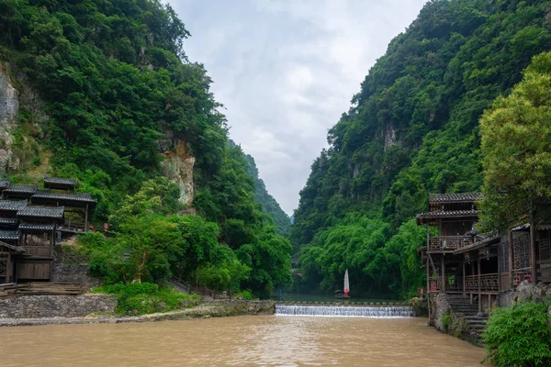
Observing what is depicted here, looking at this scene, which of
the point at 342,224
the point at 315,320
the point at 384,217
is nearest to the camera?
the point at 315,320

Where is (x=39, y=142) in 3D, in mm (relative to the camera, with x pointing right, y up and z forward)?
(-20050, 3478, 38406)

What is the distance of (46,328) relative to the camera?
20.5 metres

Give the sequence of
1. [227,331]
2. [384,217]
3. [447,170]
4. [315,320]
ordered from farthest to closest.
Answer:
[384,217]
[447,170]
[315,320]
[227,331]

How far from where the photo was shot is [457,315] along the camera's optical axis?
1916cm

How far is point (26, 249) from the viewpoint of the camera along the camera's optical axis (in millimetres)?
27562

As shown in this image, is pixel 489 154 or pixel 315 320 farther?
pixel 315 320

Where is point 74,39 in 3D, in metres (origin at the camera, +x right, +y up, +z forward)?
(-19.36, 13.87, 43.53)

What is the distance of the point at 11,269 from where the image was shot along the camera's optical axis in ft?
88.2

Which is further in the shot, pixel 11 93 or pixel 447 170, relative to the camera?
pixel 447 170

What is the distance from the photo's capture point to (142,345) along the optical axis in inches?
616

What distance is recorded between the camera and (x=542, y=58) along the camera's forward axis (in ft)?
47.5

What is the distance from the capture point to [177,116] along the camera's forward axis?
4688 cm

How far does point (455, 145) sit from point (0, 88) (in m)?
48.9

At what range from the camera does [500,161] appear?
1291 centimetres

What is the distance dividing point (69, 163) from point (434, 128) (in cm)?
5426

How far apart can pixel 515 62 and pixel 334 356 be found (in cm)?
4947

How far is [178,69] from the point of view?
52406 mm

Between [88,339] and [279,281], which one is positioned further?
[279,281]

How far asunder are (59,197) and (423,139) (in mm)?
53756

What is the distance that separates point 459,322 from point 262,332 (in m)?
8.62

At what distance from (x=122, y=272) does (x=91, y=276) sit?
6.80ft

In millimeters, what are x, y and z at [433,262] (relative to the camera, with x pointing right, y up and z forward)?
(9753, -4891, 27781)
